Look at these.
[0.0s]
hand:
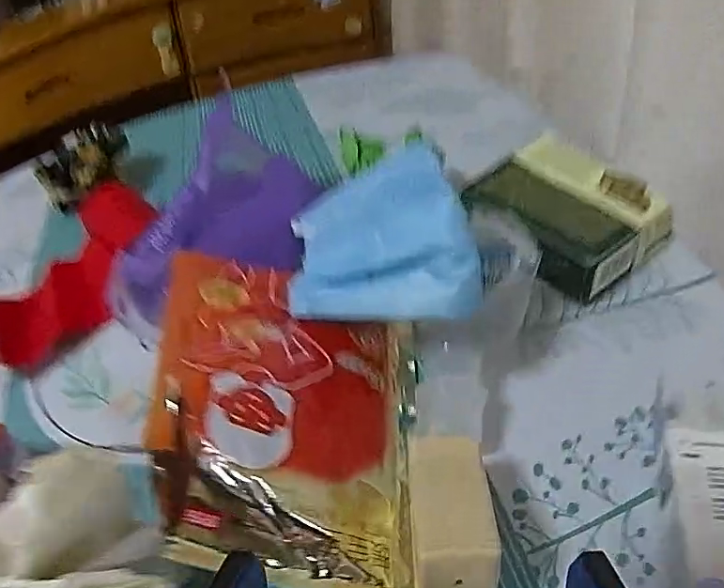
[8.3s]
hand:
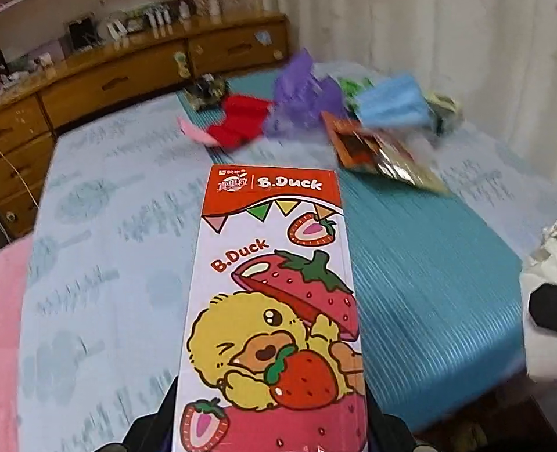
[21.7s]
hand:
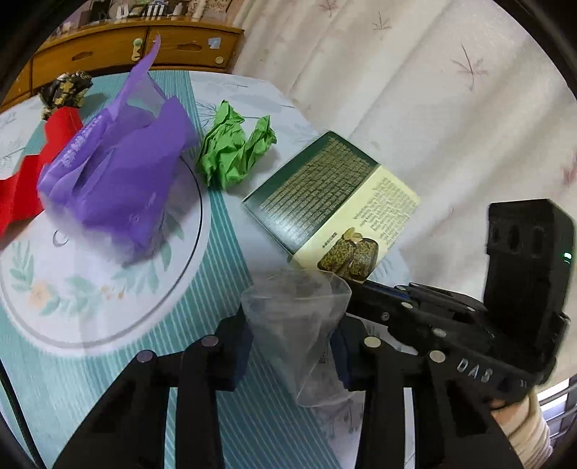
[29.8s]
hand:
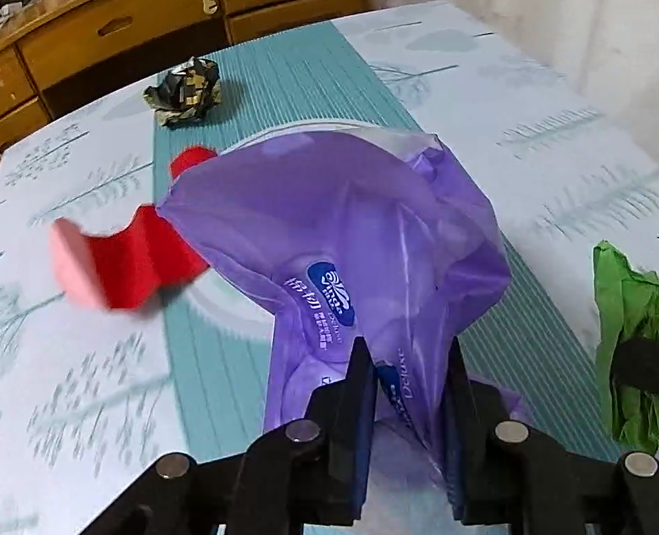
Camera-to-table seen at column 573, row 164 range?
29.2 cm.

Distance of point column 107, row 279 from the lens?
26.3 cm.

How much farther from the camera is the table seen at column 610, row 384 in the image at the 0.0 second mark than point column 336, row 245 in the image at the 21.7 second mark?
11.5 cm.

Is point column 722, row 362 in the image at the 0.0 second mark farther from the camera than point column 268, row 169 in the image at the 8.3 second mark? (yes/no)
Yes.

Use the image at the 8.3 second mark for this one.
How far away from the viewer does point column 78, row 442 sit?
18.7 cm.

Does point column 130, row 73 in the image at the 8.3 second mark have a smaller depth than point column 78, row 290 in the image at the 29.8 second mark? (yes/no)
No.

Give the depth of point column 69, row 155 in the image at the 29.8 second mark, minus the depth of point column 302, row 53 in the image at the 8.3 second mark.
-8.6 cm.

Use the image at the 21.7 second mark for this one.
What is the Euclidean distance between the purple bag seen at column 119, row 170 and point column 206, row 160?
7.3 cm.

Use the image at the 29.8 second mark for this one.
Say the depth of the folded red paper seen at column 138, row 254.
27.9 cm.

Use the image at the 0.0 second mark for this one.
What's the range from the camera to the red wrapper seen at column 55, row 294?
32.3 cm.

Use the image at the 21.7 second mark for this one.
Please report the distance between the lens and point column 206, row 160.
14.8 cm.

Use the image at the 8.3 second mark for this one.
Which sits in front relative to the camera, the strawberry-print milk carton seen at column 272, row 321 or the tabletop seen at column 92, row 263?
The strawberry-print milk carton.

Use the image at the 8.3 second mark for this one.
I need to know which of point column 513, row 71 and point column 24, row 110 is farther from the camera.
Point column 24, row 110.

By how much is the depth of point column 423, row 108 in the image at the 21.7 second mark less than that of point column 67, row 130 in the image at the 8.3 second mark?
79.2 cm.

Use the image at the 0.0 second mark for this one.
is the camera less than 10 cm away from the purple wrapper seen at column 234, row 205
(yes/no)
No.

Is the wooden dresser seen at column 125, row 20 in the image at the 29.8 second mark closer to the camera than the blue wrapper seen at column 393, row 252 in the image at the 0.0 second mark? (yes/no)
No.

